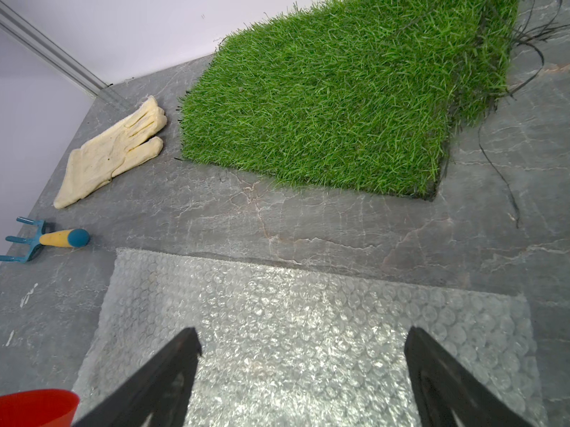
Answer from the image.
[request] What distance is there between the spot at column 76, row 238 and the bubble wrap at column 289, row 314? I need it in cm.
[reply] My estimate is 34.5 cm.
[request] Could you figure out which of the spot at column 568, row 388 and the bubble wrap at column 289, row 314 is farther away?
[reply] Probably the bubble wrap at column 289, row 314.
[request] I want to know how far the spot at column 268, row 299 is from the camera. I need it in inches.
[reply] 8.6 in, roughly.
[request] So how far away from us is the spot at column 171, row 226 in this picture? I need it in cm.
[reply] Somewhere near 31.1 cm.
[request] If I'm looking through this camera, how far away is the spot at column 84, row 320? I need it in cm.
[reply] 31.8 cm.
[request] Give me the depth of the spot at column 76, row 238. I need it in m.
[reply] Depth: 0.364 m.
